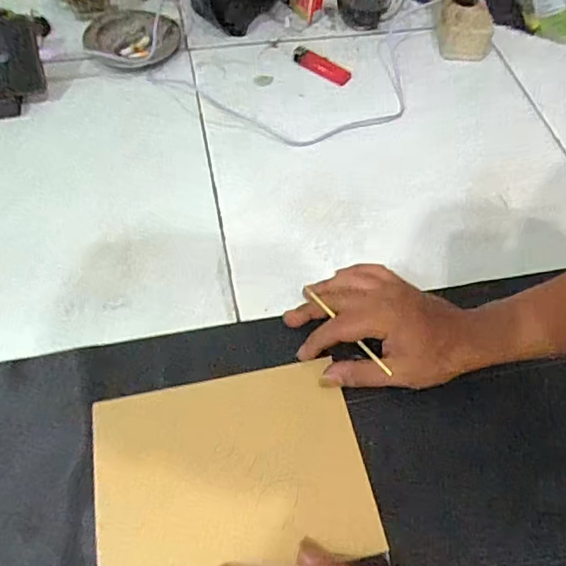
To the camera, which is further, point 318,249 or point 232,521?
point 318,249

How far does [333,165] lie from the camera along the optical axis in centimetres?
55.2

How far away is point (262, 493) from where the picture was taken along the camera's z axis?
15.08 inches

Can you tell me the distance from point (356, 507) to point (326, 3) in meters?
0.64

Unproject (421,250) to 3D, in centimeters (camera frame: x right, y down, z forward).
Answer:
(13.5, -3.2, 49.6)

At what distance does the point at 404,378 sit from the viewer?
0.40m

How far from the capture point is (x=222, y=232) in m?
0.50

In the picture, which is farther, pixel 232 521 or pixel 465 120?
pixel 465 120

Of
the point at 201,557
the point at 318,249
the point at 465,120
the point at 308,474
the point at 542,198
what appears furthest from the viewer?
the point at 465,120

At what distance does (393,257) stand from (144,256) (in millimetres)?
236

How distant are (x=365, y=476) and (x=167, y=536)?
152mm

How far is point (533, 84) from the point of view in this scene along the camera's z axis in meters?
0.66

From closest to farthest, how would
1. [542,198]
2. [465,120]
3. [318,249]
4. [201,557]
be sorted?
[201,557] → [318,249] → [542,198] → [465,120]

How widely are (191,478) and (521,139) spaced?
522mm

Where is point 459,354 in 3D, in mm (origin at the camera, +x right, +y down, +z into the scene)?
(135, 55, 389)

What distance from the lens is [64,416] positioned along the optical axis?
408 mm

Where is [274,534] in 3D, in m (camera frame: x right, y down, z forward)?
(-0.006, 0.183, 0.366)

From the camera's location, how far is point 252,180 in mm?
534

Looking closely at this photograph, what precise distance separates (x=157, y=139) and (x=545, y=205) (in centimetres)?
41.9

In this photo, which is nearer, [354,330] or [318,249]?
[354,330]

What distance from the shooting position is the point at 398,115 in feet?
1.95

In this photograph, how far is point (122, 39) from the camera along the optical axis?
2.085 ft

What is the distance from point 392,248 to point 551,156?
0.25 meters
